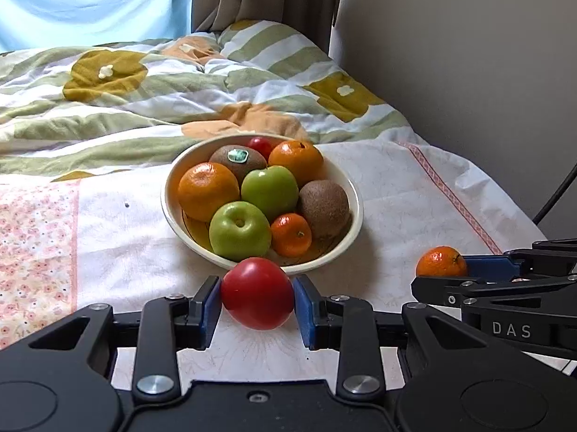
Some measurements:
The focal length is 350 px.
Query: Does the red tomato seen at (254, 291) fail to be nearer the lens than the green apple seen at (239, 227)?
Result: No.
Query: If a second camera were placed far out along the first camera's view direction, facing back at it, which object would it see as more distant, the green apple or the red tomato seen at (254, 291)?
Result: The red tomato.
